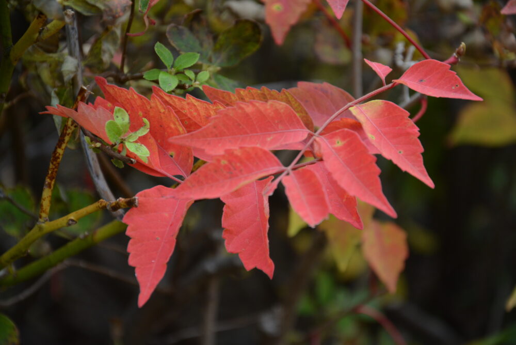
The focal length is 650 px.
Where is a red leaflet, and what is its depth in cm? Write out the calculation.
Location: (247, 127)
Endpoints: (171, 140), (300, 120)
Apparent span = √((300 − 171)² + (140 − 120)²) = 131 px
Physical span ≈ 5.8 cm
Distance = focal length × physical span ÷ apparent span = 650 × 5.8 ÷ 131 = 28.8 cm
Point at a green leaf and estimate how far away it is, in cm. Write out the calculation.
Location: (237, 43)
Endpoints: (213, 63), (258, 25)
Apparent span = √((258 − 213)² + (63 − 25)²) = 59 px
Physical span ≈ 3.5 cm
Distance = focal length × physical span ÷ apparent span = 650 × 3.5 ÷ 59 = 38.6 cm
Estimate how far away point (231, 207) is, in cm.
30.5
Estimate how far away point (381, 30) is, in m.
0.510
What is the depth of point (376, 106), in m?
0.303
